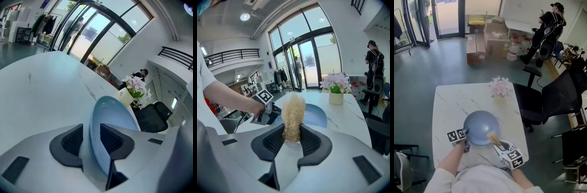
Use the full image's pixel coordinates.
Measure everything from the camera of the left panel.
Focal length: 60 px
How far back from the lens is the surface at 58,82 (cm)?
13.9 cm
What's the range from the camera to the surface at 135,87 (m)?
0.291 m
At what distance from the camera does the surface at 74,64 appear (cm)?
27.7 cm
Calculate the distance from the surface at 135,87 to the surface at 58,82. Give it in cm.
36.3 cm
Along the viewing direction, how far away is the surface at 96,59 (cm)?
218.0 cm
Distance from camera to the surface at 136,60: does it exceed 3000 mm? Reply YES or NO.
NO
